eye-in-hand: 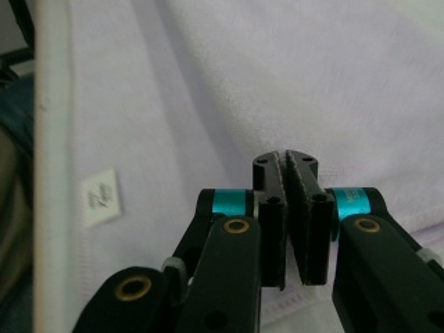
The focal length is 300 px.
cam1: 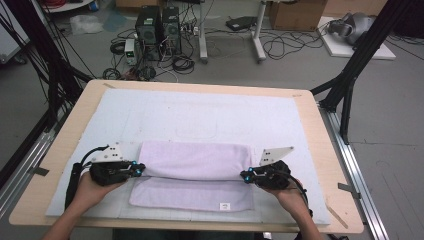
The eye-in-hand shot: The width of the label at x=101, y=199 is 0.020 meters.
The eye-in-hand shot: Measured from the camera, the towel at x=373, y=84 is 0.185 meters away.
